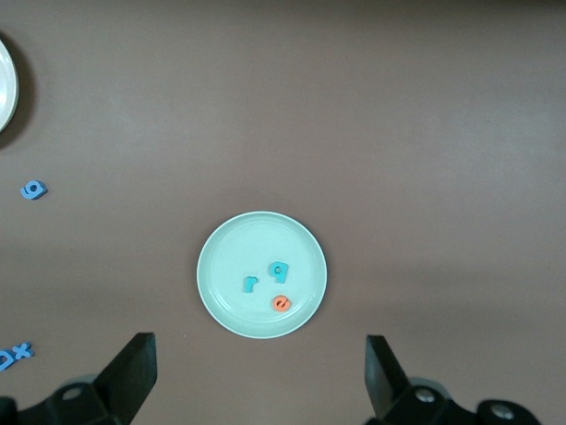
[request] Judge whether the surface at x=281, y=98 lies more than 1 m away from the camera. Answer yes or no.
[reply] No
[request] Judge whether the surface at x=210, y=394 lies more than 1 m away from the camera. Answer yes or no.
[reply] No
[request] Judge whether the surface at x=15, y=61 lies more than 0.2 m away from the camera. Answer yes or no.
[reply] Yes
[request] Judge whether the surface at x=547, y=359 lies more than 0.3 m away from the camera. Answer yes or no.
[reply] Yes
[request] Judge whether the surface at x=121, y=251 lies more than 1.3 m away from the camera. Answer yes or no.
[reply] No
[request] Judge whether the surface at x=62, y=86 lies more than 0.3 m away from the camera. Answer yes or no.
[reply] Yes
